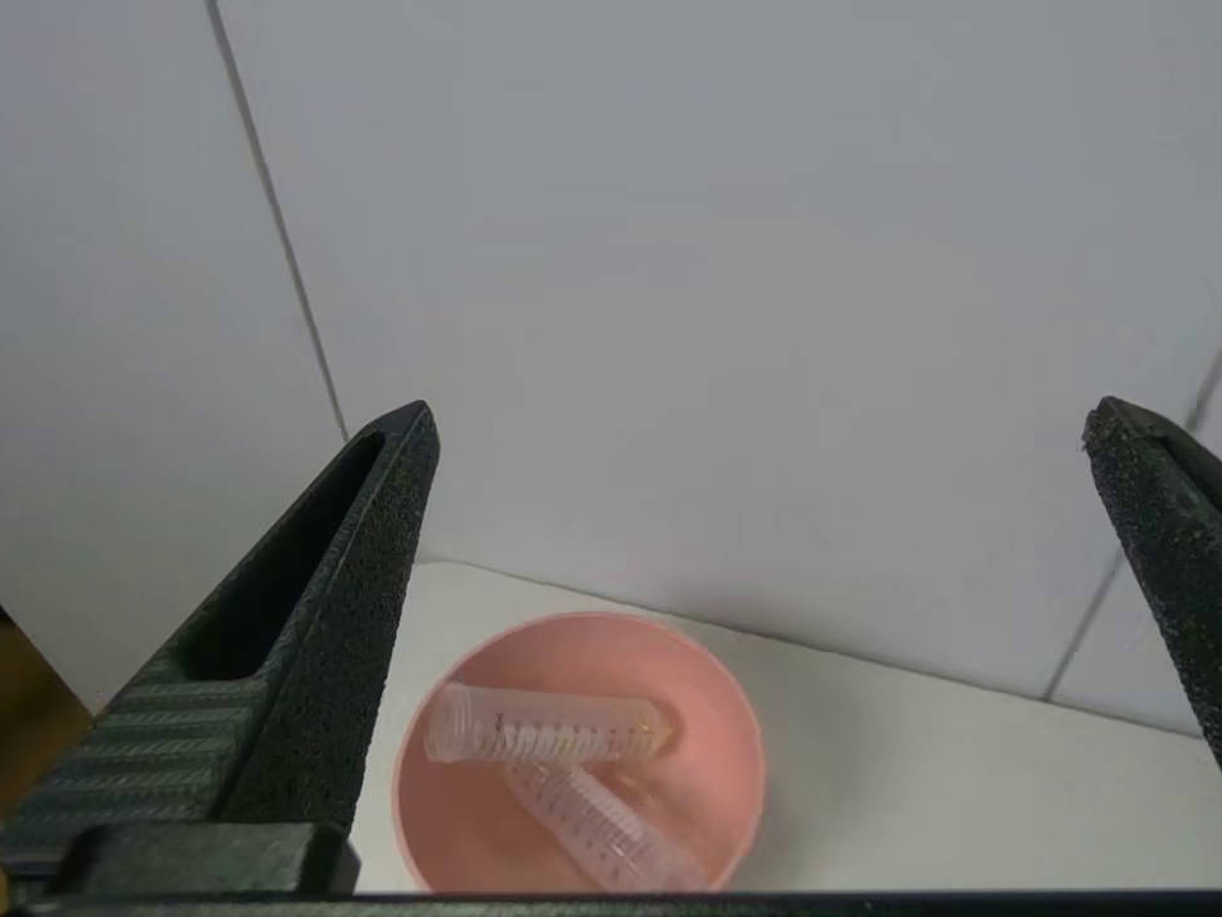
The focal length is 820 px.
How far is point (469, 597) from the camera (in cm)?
50.7
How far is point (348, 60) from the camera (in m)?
0.32
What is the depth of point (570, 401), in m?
0.41
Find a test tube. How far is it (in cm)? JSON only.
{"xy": [495, 724], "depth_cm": 37.4}
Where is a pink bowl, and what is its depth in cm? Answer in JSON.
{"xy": [479, 848], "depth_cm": 36.2}
